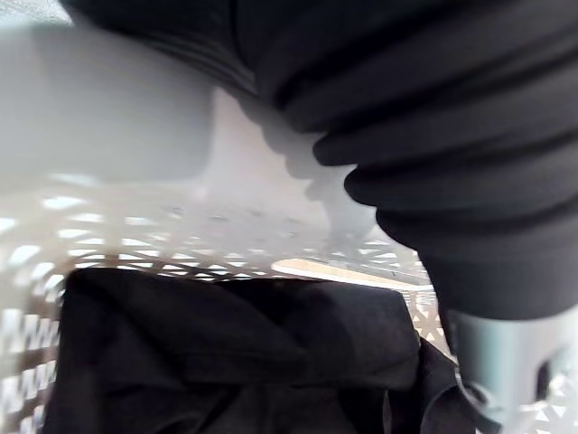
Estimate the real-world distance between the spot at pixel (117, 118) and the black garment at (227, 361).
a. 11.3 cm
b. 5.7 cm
a. 11.3 cm
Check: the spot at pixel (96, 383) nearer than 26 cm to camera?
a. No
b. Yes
b. Yes
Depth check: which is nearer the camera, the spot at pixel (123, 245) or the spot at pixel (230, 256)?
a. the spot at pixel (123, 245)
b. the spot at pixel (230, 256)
a. the spot at pixel (123, 245)
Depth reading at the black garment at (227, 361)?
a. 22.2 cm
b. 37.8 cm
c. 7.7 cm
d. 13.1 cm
d. 13.1 cm
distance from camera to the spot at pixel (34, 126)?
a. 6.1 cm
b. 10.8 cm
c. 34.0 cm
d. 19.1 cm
a. 6.1 cm
